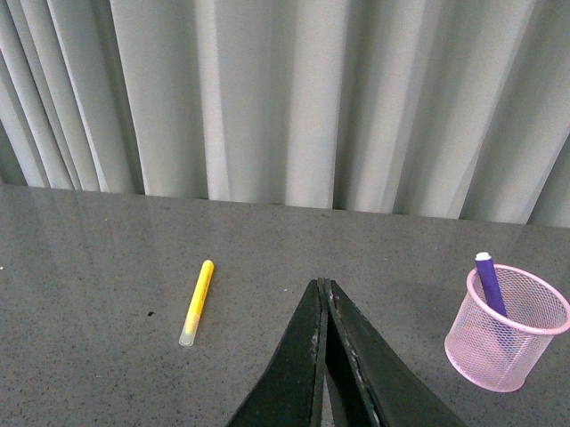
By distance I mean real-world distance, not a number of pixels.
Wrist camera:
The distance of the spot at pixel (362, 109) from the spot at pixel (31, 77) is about 53 centimetres.
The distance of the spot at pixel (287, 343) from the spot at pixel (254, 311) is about 37 centimetres.
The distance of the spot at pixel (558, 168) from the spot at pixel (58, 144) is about 87 centimetres.
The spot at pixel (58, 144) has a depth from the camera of 62 centimetres.
